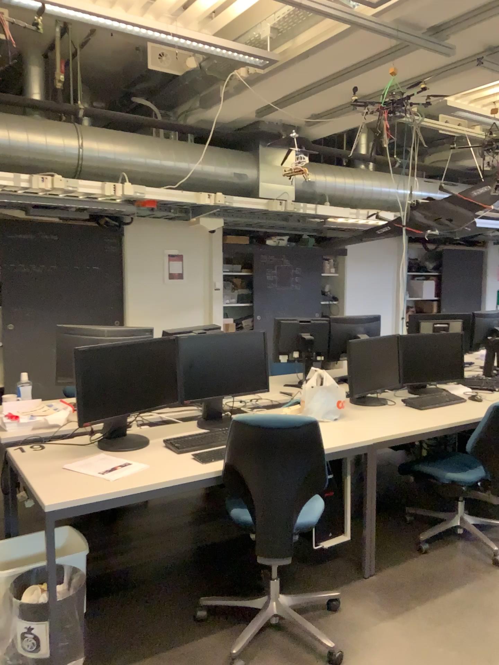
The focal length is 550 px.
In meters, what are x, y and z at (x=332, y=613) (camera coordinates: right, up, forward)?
(0.37, -1.28, 2.52)

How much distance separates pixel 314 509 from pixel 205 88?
311 centimetres

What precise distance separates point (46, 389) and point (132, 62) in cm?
251

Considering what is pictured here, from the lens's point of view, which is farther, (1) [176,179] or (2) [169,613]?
(1) [176,179]

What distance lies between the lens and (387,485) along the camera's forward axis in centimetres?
405

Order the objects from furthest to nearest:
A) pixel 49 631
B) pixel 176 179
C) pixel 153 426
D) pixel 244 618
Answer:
pixel 176 179
pixel 153 426
pixel 244 618
pixel 49 631

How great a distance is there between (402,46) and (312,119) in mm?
1458

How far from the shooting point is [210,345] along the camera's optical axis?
9.88 feet

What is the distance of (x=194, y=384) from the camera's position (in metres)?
2.94

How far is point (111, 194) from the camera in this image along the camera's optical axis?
4301 millimetres

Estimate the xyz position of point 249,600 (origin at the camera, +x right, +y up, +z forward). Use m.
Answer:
(0.00, -1.22, 2.50)

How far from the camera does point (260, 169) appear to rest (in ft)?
15.8

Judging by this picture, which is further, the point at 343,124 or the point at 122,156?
the point at 343,124

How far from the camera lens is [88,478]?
222cm

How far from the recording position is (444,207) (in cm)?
445

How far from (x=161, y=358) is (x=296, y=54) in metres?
2.10

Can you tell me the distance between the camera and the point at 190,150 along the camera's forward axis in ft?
14.4

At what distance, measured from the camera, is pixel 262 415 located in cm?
223

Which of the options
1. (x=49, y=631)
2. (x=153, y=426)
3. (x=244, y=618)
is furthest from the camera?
(x=153, y=426)

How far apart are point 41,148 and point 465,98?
295 cm

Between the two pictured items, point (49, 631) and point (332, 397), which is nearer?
point (49, 631)

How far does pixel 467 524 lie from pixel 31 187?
366cm

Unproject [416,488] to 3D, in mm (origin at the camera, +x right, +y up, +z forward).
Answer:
(1092, -1044, 3666)
